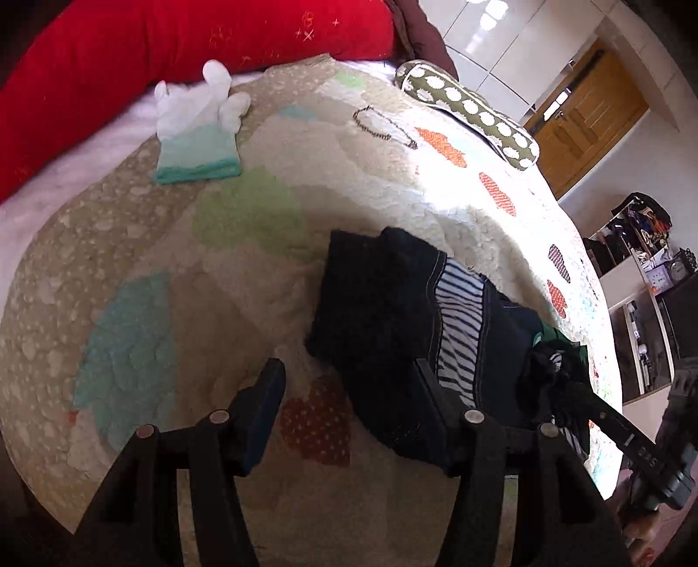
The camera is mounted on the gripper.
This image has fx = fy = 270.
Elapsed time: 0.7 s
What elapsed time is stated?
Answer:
The stated elapsed time is 0.7 s.
How far does the quilt at [244, 226] sit from the spot at [383, 319]? Roughly is fine. Spell it out.
Answer:
Four inches.
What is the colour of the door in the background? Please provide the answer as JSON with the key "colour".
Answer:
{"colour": "brown"}
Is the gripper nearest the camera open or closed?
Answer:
The gripper is open.
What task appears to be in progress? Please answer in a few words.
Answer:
Handling clothing on a bed
